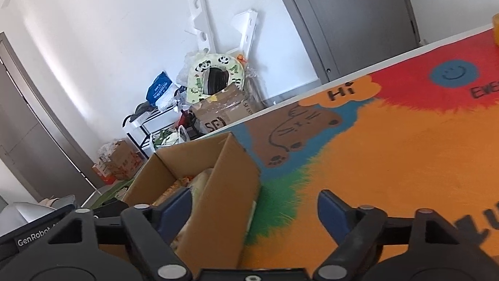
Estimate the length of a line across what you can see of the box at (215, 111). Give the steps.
Real span ≈ 39.2 cm
Edges: (197, 121), (247, 96)
Span in pixels = √((247 − 197)² + (121 − 96)²) = 56 px
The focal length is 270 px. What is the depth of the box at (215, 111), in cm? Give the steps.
Distance = focal length × real span ÷ span in pixels = 270 × 39.2 ÷ 56 = 189.0 cm
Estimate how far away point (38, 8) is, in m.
1.76
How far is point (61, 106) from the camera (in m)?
2.25
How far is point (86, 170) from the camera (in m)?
2.49
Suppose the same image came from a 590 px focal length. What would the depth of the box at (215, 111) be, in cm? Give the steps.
Distance = focal length × real span ÷ span in pixels = 590 × 39.2 ÷ 56 = 413.0 cm
